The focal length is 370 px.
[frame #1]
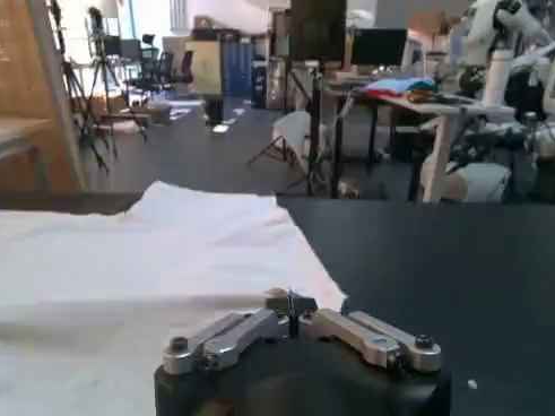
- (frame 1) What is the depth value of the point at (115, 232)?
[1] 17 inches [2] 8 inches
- [1]
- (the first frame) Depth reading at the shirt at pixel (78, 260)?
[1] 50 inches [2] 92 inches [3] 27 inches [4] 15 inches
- [4]
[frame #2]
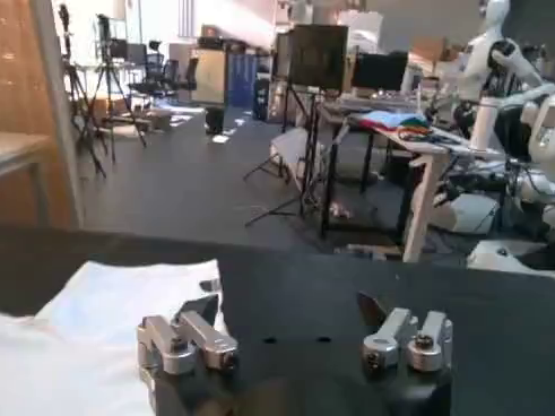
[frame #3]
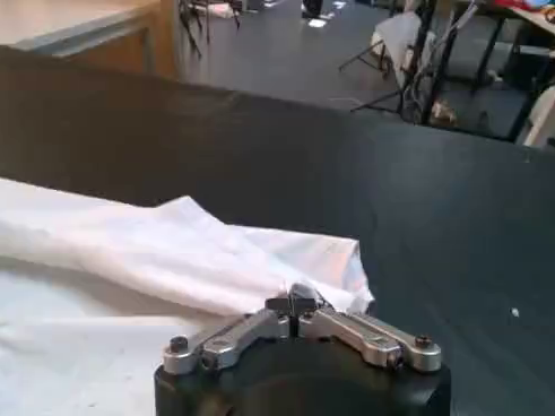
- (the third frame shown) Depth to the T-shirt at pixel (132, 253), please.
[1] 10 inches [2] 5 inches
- [1]
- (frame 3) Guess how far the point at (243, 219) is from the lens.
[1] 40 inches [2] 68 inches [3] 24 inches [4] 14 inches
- [4]
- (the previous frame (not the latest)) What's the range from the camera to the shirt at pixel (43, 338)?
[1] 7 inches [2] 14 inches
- [2]
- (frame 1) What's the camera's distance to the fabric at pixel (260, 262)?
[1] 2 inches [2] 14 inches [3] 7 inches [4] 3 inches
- [2]
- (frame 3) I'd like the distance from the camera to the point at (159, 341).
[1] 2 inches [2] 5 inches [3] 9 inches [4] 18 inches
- [3]
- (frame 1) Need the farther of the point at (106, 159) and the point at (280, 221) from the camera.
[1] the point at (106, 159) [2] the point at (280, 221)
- [1]
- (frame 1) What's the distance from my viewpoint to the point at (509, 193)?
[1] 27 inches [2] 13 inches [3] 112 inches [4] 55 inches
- [3]
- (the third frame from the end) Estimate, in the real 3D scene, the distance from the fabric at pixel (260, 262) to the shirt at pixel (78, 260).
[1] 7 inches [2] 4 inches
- [1]
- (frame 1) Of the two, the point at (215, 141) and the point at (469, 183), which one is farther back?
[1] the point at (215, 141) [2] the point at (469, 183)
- [1]
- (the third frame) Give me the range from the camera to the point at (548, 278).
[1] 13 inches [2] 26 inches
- [1]
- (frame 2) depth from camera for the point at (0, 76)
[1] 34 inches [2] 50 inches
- [2]
